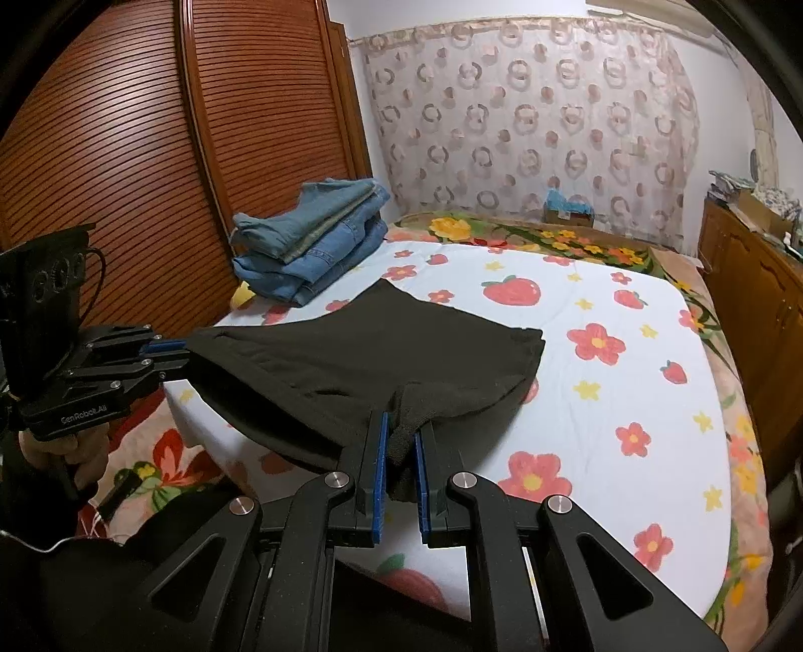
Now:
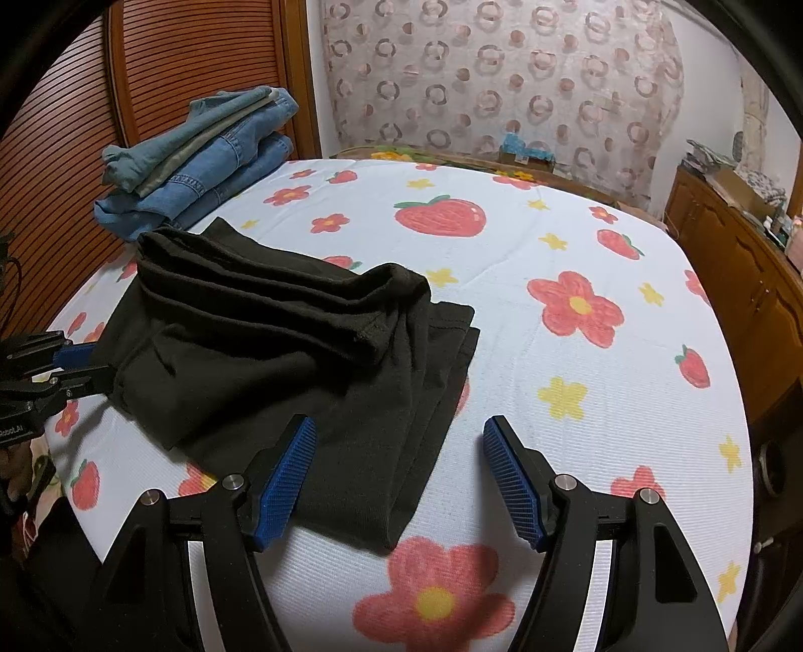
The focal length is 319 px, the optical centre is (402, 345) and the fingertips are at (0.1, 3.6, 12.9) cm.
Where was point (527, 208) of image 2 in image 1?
[567, 281]
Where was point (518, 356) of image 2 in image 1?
[561, 370]
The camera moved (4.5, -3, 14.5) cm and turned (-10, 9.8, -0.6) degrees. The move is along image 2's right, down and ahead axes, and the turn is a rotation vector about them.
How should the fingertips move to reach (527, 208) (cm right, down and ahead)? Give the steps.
Match in image 1: (567, 281)
Lens distortion: too large to triangulate
Depth ≈ 26.8 cm
Right of the camera ≈ 11.9 cm
Down from the camera ≈ -13.1 cm
From the fingertips = (right, down, depth) - fingertips = (11.9, -13.1, 26.8) - (0.1, 3.6, 12.9) = (11.8, -16.7, 13.9) cm
Between the fingers? no
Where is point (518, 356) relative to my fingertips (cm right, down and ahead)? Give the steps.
Match in image 1: (561, 370)
Lens distortion: too large to triangulate
Depth ≈ 15.8 cm
Right of the camera ≈ 6.0 cm
Down from the camera ≈ 0.6 cm
From the fingertips = (right, down, depth) - fingertips = (6.0, 0.6, 15.8) - (0.1, 3.6, 12.9) = (5.9, -3.0, 2.9) cm
Between the fingers? no
